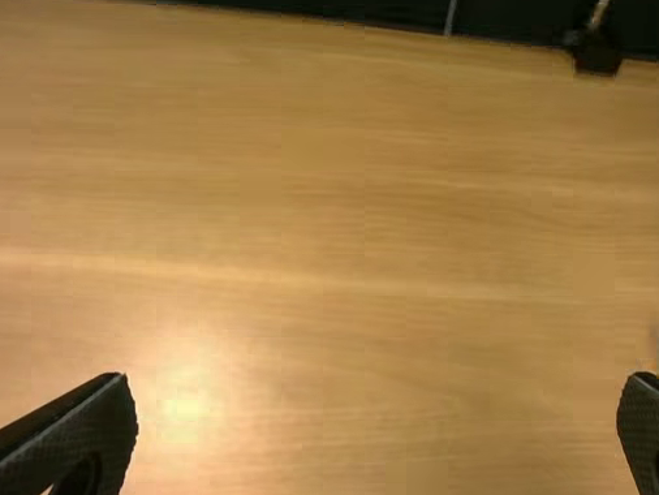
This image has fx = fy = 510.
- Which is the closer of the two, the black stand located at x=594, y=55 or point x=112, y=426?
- Point x=112, y=426 sits closer.
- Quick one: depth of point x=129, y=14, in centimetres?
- Depth: 53 cm.
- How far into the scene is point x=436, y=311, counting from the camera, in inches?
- 12 in, roughly.
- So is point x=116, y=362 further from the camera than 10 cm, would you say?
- yes
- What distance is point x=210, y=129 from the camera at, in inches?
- It's roughly 16 in from the lens.
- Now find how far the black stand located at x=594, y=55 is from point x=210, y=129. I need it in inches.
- It's about 16 in.
